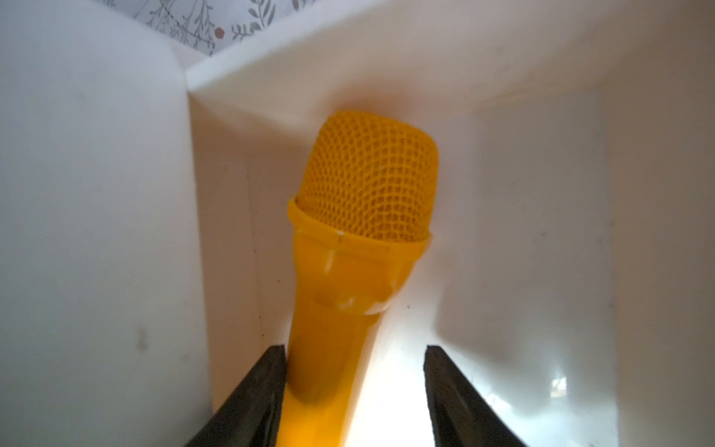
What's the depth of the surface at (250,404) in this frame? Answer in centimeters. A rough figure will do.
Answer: 7
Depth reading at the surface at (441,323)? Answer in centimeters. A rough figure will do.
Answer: 11
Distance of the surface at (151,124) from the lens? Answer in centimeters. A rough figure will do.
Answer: 6
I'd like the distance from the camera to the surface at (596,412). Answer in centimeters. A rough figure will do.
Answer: 9
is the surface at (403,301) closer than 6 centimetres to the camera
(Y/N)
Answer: N
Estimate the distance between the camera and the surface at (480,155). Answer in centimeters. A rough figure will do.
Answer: 10
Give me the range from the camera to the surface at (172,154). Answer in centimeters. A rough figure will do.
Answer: 6
